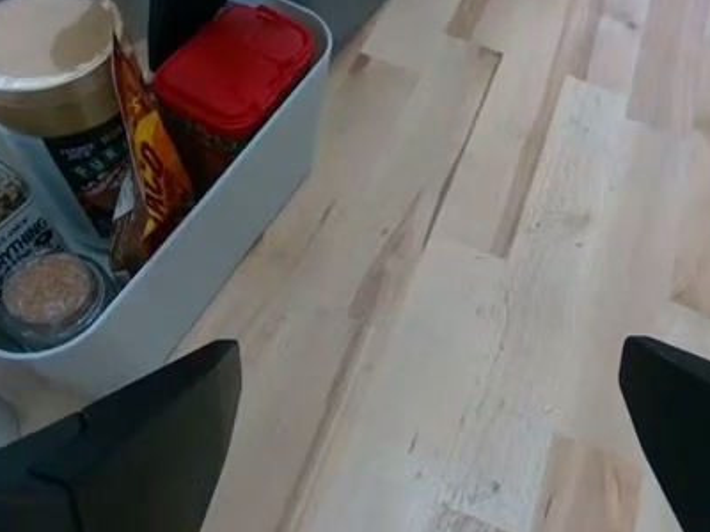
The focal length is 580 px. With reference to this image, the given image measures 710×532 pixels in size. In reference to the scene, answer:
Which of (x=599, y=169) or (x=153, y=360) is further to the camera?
(x=599, y=169)

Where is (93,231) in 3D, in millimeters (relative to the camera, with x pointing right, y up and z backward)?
(-115, 15, -257)

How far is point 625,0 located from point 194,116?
35.5 centimetres

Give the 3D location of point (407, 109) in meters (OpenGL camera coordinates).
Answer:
(0.033, 0.097, -0.352)

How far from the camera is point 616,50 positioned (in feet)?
1.284

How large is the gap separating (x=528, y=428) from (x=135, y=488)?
22.2cm

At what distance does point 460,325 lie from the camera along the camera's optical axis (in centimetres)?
28.5

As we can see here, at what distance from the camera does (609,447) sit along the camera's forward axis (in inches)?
10.19

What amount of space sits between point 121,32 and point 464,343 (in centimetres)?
19.7

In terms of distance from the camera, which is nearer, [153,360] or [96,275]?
[96,275]

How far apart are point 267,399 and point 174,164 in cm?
11.0

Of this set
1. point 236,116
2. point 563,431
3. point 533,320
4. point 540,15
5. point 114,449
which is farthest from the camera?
point 540,15

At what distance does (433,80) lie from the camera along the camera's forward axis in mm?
365

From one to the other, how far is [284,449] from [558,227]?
0.187m

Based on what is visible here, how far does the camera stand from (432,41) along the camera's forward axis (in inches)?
15.04

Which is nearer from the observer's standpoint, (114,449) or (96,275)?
(114,449)

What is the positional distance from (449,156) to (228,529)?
226 mm

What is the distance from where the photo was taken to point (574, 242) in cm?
31.2

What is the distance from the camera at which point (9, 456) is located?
66 mm

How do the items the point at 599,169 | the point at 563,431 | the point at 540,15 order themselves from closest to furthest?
the point at 563,431 < the point at 599,169 < the point at 540,15

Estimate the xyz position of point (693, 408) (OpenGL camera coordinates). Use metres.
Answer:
(0.051, -0.021, -0.083)

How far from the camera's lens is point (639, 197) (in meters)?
0.330

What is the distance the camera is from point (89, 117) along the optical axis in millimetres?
212
